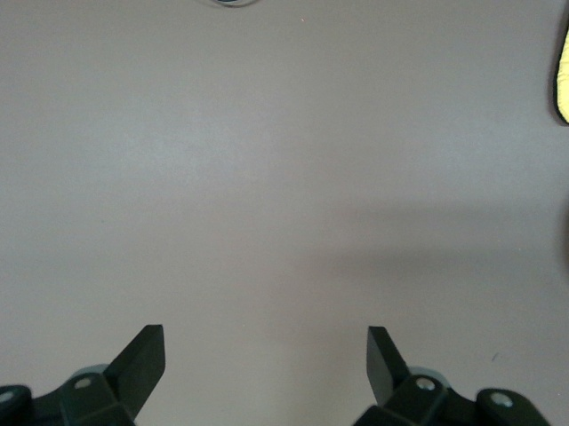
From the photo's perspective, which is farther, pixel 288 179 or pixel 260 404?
pixel 260 404

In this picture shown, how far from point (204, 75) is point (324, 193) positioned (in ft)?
0.929

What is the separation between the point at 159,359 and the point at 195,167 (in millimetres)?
482

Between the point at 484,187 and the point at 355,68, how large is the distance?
11.85 inches

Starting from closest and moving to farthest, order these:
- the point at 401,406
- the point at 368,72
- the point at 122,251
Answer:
the point at 401,406 → the point at 368,72 → the point at 122,251

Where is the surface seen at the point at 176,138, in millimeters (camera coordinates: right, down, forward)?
(-190, -134, 590)

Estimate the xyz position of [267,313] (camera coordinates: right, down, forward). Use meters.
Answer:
(-0.036, 0.175, 0.622)

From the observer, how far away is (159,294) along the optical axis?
62.3 cm

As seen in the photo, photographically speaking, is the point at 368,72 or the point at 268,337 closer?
the point at 368,72

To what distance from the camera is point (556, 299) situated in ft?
1.998

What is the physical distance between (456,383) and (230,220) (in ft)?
1.676

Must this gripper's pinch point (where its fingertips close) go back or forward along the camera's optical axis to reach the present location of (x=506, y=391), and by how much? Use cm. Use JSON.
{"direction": "back", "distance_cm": 6.2}

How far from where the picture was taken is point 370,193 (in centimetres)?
59.3

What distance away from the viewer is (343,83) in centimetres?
57.3

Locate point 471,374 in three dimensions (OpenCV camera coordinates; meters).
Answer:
(0.339, 0.289, 0.627)

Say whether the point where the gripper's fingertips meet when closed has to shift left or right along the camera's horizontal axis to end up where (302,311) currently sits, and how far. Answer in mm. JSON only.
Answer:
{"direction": "right", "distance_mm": 38}

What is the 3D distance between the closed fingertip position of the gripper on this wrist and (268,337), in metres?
0.490

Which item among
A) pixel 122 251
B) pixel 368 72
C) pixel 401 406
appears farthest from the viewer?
pixel 122 251

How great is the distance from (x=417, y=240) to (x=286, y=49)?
39.4 cm

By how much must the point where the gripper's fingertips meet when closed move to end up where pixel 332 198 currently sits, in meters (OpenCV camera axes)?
(0.089, -0.094, 0.431)

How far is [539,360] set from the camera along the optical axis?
2.040ft

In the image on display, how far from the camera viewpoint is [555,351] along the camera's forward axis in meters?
0.619

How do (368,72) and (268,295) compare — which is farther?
(268,295)

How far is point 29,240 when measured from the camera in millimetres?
616

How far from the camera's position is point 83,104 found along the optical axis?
1.924 feet

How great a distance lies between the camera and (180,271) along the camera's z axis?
0.617m

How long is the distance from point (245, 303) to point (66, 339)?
0.346 metres
